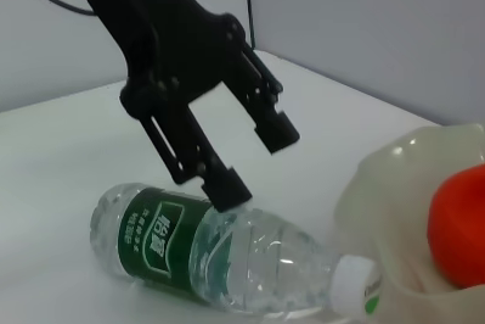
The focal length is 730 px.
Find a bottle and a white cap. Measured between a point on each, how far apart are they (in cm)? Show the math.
Bottle: pixel (243, 260), depth: about 41.0 cm
White cap: pixel (357, 280), depth: about 38.2 cm
Offset in the image plane: about 5.5 cm
Depth offset = 41.0 - 38.2 = 2.8 cm
Straight-line distance = sqrt(offset in the image plane^2 + depth offset^2) = sqrt(5.5^2 + 2.8^2) = 6.2 cm
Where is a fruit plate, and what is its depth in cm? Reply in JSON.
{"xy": [382, 213], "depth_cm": 44.0}
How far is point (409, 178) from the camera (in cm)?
46.8
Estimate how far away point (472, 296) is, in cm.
33.3
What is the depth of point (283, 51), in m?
0.85
